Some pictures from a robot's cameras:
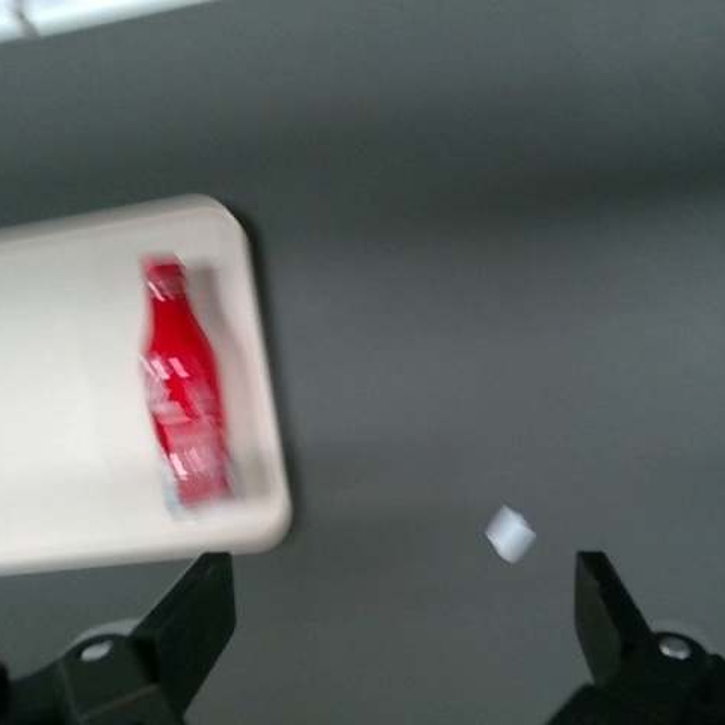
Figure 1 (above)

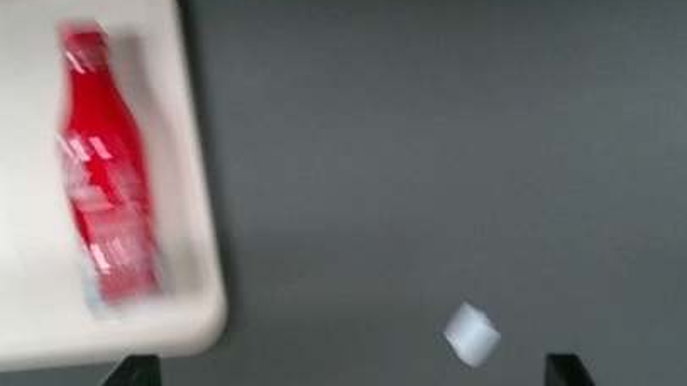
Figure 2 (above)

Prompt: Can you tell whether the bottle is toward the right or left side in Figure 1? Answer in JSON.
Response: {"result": "left"}

